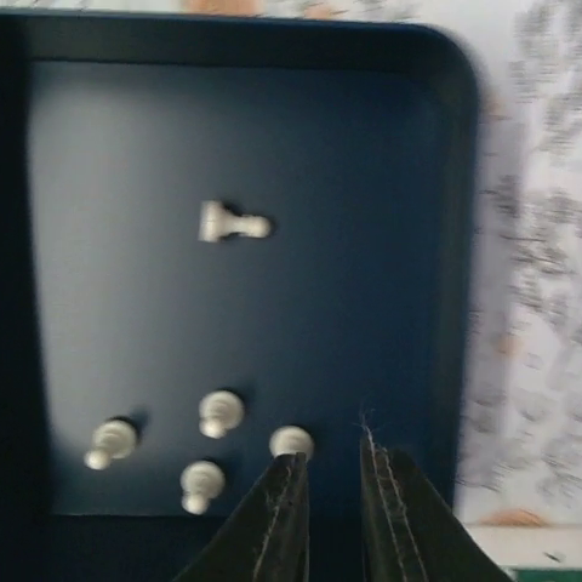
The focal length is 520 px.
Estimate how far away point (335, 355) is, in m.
0.214
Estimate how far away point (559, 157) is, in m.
0.207
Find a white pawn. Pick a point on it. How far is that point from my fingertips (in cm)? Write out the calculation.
Where the fingertips would meet: pixel (346, 480), depth ~ 9.5 cm
White pawn: pixel (203, 481), depth ~ 21.3 cm
Ahead = object depth - fingertip depth = 21.3 - 9.5 = 11.8 cm
Right of the fingertips ~ -5.6 cm
Down from the fingertips ~ 4.2 cm
Total distance = sqrt(ahead**2 + right**2 + down**2) = sqrt(11.8**2 + (-5.6)**2 + 4.2**2) = 13.7 cm
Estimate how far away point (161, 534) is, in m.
0.215
